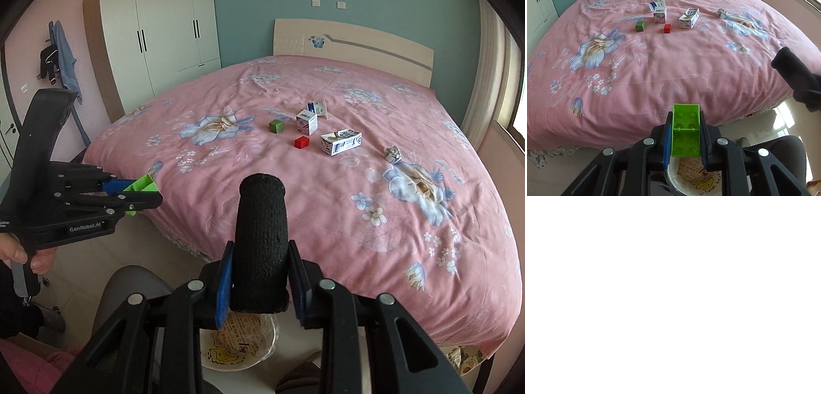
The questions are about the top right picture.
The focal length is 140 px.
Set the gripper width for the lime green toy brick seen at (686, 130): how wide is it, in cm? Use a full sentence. Side to side, the width of the lime green toy brick seen at (686, 130) is about 2.1cm.
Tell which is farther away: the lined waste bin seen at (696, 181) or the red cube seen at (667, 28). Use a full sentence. Given the lined waste bin seen at (696, 181) and the red cube seen at (667, 28), the farther one from the lens is the lined waste bin.
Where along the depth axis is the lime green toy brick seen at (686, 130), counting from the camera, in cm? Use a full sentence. The camera sees the lime green toy brick seen at (686, 130) at a depth of 9.5cm.
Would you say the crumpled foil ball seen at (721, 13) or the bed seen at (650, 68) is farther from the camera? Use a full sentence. In this photo, of the crumpled foil ball seen at (721, 13) and the bed seen at (650, 68), the more distant one is the crumpled foil ball.
